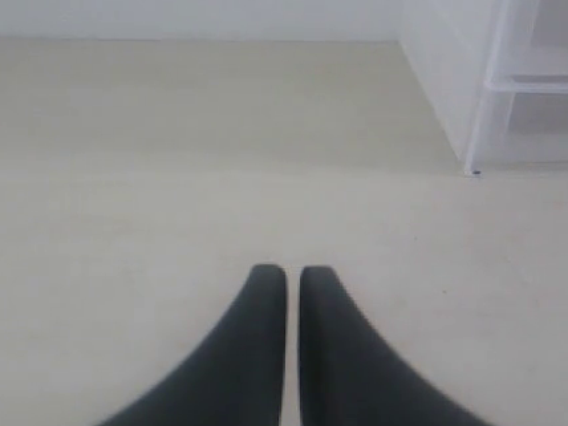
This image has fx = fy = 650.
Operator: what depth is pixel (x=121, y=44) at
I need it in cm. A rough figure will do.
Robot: Around 66 cm.
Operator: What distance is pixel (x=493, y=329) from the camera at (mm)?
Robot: Its depth is about 351 mm.
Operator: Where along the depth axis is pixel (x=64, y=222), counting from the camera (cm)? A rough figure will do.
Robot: The camera is 43 cm from pixel (x=64, y=222).
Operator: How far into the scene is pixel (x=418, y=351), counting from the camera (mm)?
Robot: 338 mm.
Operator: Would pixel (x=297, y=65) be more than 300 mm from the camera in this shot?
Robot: yes
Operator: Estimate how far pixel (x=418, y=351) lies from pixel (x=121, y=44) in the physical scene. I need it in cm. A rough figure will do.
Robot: Somewhere around 46 cm.
